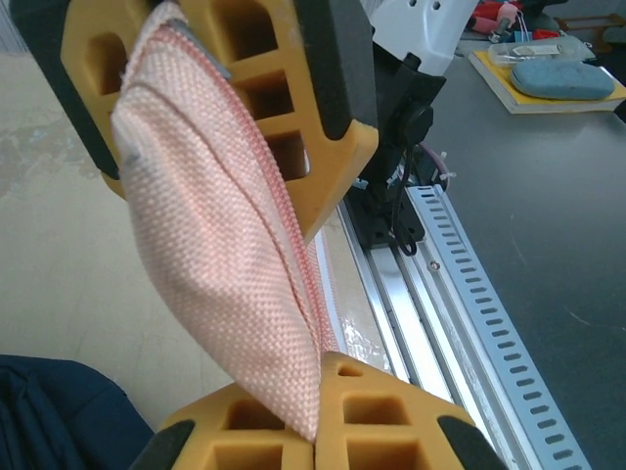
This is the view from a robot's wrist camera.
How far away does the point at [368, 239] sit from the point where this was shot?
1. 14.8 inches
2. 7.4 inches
1. 14.8 inches
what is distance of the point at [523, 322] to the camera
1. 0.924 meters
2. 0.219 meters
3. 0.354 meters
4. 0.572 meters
3. 0.354 meters
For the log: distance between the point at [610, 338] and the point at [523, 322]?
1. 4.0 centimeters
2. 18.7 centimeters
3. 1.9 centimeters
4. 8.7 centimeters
4. 8.7 centimeters
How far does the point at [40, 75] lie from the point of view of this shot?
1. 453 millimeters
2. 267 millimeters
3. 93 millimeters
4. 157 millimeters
1. 453 millimeters
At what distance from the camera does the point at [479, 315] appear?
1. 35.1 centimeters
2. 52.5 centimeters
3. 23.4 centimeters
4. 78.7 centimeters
1. 35.1 centimeters
